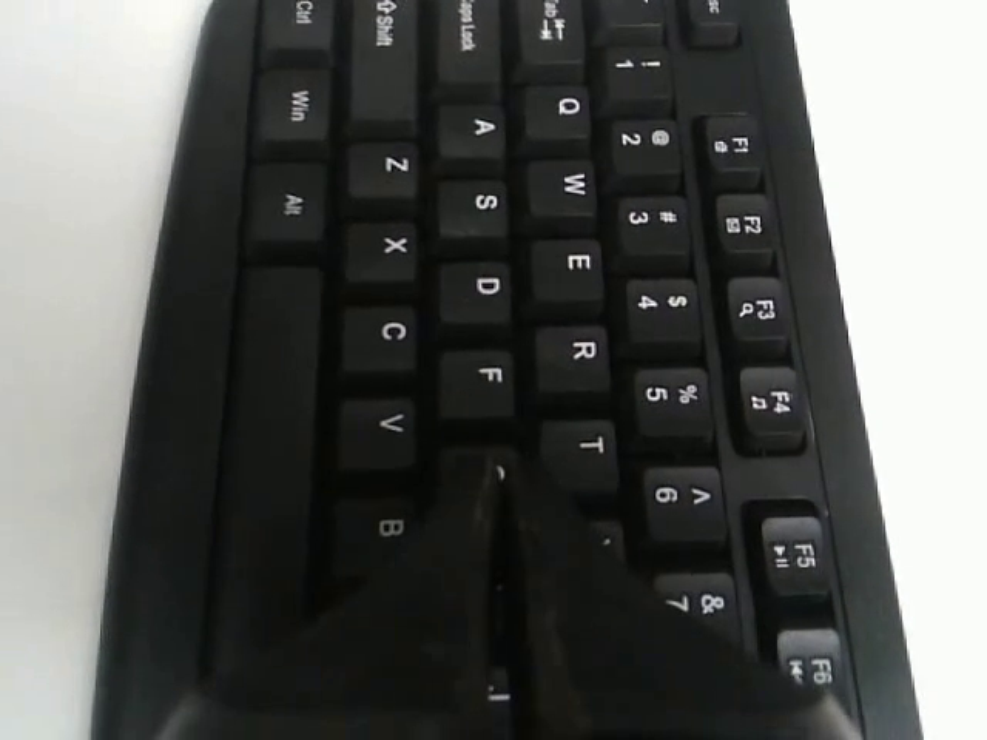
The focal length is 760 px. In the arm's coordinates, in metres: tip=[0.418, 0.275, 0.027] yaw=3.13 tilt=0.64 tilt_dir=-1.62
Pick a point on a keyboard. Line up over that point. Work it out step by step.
Keyboard: at (515, 230)
Where the gripper would land: (495, 552)
Offset right in the picture ≈ 0.003 m
Offset up in the picture ≈ 0.066 m
Picture right, in the arm's axes = (cos(yaw), sin(yaw)) = (cos(3.13), sin(3.13)) = (-1.000, 0.012)
Picture up, in the arm's axes = (-sin(yaw), cos(yaw)) = (-0.012, -1.000)
Move = offset right × picture right + offset up × picture up = 0.003 × (-1.000, 0.012) + 0.066 × (-0.012, -1.000) = (-0.004, -0.066) m
Goal = tip + move = (0.418, 0.275) + (-0.004, -0.066) = (0.414, 0.209) m
Length of the move = √((-0.004)² + (-0.066)²) = 0.066 m
Lined up before moving (within 0.02 m)? 0.066 ≥ 0.02, so no
